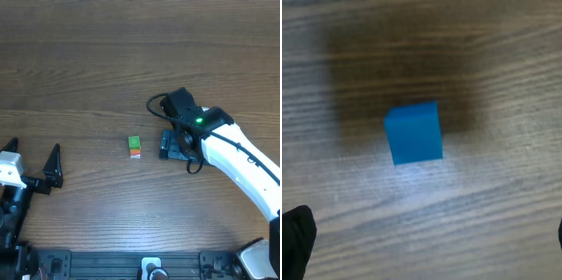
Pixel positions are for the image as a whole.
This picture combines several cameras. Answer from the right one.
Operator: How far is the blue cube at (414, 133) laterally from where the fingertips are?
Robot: For the blue cube at (414, 133): 0.012 m left.
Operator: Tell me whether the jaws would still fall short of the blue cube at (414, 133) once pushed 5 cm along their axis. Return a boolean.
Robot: false
